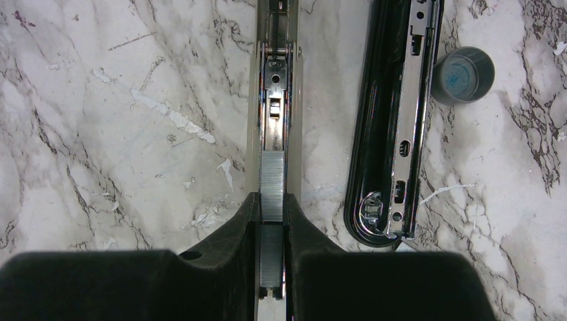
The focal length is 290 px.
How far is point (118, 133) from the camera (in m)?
0.183
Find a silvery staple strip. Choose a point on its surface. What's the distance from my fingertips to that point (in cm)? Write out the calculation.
Where the fingertips would meet: pixel (274, 199), depth ≈ 14.9 cm
Silvery staple strip: pixel (272, 180), depth ≈ 15.1 cm
Forward = object depth - fingertip depth = 15.1 - 14.9 = 0.2 cm
Right of the fingertips ≈ -0.1 cm
Down from the fingertips ≈ -1.0 cm
Total distance = √(forward² + right² + down²) = √(0.2² + (-0.1)² + (-1.0)²) = 1.0 cm
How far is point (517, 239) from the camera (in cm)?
19.0
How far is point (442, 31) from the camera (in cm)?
17.9
